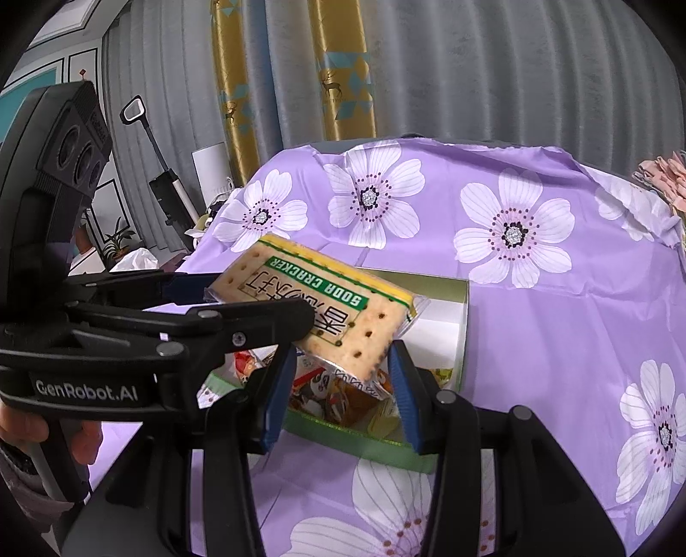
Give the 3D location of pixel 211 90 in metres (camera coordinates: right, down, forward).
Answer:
(-0.692, -0.984, 0.969)

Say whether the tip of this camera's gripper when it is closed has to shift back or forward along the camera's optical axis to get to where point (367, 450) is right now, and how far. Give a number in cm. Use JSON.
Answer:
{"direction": "forward", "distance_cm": 4.9}

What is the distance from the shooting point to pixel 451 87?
2.134ft

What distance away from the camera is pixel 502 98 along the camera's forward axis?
0.603 meters

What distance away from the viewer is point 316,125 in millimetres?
952

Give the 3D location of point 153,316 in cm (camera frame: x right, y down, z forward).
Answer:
(-6.0, 1.2, 6.6)

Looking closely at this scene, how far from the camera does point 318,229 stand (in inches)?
24.25

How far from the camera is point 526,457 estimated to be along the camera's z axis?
0.149ft

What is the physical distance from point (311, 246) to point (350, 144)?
27.8 cm

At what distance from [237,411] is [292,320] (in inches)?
1.84

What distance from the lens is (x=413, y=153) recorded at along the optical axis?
47.1cm

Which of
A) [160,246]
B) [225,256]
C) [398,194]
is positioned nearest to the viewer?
[398,194]

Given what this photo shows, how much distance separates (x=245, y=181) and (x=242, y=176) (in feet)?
0.098

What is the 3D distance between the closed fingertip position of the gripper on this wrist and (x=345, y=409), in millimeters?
95

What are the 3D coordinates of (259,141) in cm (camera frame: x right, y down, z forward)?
(-36.1, -59.2, 96.8)

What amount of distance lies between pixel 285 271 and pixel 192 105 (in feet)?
4.897

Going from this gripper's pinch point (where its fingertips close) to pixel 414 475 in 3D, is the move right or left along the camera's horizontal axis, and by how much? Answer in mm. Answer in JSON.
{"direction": "right", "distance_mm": 60}

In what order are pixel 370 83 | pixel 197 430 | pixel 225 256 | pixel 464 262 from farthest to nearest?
pixel 370 83, pixel 225 256, pixel 464 262, pixel 197 430

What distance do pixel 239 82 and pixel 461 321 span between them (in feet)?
4.257

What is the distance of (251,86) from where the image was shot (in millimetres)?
827

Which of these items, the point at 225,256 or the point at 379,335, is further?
the point at 225,256

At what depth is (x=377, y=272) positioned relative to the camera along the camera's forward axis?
1.068 ft

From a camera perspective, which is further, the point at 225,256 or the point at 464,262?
the point at 225,256

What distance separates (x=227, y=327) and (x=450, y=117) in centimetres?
94.7

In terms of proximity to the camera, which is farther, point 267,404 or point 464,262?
point 464,262

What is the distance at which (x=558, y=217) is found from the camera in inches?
13.46

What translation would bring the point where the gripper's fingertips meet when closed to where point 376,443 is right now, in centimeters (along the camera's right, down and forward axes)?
(2.1, 7.8, 2.9)
